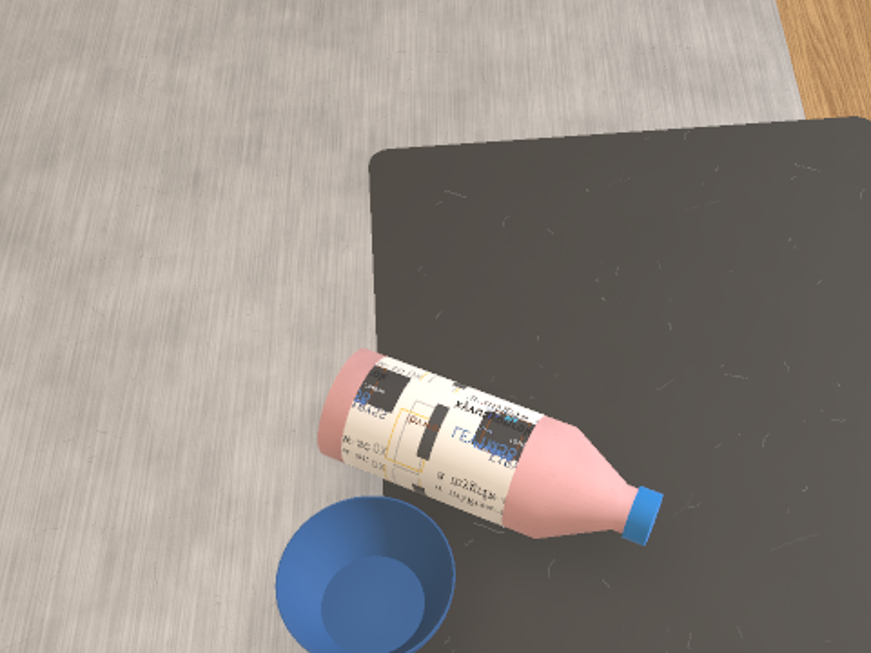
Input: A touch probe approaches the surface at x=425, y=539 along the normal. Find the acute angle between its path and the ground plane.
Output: around 21 degrees
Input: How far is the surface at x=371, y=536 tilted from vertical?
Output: around 30 degrees
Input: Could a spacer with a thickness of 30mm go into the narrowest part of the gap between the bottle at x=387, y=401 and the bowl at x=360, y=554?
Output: no
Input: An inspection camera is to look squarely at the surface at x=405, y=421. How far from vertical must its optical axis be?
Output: around 22 degrees
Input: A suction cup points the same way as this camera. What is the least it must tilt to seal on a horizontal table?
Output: around 34 degrees
